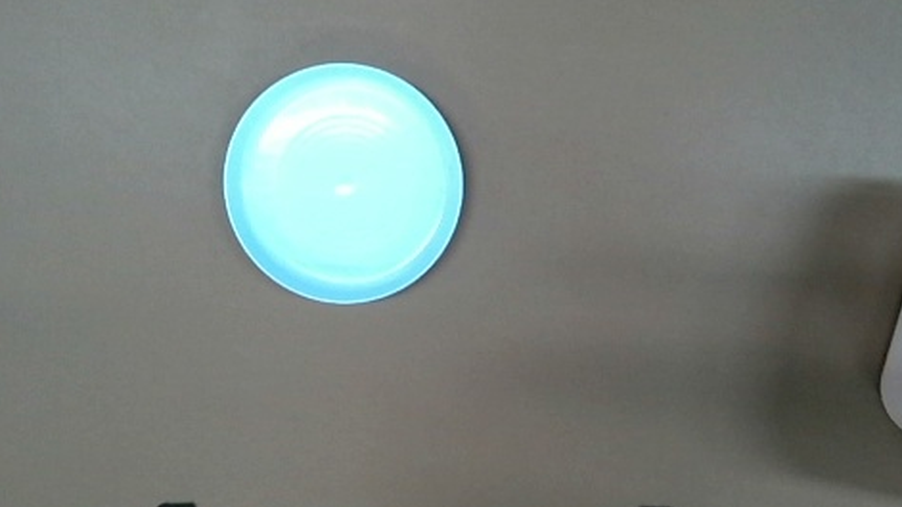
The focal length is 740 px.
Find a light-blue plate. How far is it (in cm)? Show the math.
Pixel: (345, 163)
Edges: (343, 64), (343, 303)
Size in the image = 303 - 64 = 239 px
True size ≈ 18.6 cm
Depth = focal length * true size / size in the image = 740 * 18.6 / 239 = 57.6 cm
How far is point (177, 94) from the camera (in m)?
0.584
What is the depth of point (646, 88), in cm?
58.5
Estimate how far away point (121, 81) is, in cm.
58.3
